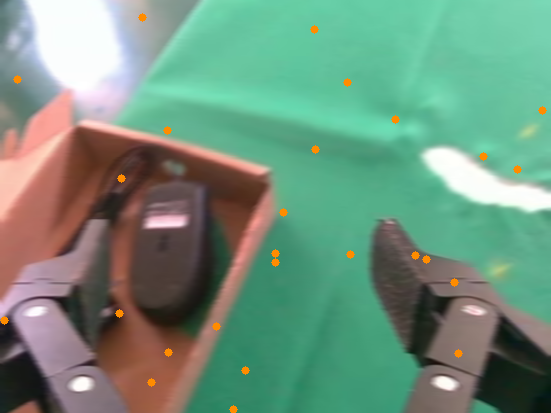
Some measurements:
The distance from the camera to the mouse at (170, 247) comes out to 33.3 cm.
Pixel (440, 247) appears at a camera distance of 37.3 cm.
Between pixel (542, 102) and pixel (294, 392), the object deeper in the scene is pixel (542, 102).
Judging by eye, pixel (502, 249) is 36.9 cm from the camera.
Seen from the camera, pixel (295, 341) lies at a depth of 34.3 cm.
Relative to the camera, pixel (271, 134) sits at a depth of 44.1 cm.
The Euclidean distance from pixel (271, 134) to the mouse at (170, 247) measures 15.6 cm.
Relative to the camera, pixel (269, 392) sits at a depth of 32.6 cm.
